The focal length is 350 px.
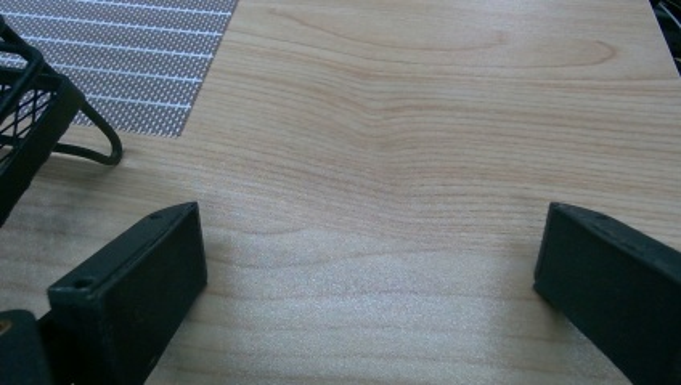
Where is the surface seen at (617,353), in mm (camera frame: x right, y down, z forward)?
(54, 31, 68)

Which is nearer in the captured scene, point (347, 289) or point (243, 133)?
point (347, 289)

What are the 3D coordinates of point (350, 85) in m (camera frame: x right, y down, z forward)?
(0.004, -0.039, 0.127)

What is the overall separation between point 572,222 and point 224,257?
0.288ft

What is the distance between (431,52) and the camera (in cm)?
13.5

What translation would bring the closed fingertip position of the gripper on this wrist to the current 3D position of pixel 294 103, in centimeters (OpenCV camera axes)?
(-2.5, -4.0, 1.2)

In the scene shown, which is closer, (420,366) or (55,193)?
(420,366)

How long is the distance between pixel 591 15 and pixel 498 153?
0.087 meters

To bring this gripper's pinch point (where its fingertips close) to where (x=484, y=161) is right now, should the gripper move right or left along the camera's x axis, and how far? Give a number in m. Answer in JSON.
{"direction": "right", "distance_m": 0.039}

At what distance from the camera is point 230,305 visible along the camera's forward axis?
9.3 cm

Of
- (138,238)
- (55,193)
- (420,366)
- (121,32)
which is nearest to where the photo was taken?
(138,238)

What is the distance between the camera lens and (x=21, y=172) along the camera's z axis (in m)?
0.075

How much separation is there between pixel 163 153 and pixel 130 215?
0.023m

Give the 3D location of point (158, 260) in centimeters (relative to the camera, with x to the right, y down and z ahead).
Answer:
(-3.4, 1.3, 6.5)

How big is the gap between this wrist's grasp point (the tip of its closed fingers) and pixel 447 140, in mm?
38

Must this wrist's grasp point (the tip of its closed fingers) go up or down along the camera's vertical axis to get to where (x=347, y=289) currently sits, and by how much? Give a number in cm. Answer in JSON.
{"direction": "down", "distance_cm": 1.8}

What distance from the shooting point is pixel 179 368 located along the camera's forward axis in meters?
0.086

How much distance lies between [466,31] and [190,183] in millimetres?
121

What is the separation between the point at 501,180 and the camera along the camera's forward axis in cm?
11.0

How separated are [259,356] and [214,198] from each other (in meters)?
0.048

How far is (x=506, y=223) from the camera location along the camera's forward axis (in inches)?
4.09

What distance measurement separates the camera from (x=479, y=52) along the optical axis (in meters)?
0.136

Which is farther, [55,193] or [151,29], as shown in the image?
[151,29]

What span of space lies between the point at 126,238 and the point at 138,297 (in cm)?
1.3

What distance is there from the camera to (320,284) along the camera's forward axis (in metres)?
0.096

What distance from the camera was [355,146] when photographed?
116mm

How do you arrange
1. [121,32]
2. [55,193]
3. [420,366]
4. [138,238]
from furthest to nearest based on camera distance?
1. [121,32]
2. [55,193]
3. [420,366]
4. [138,238]
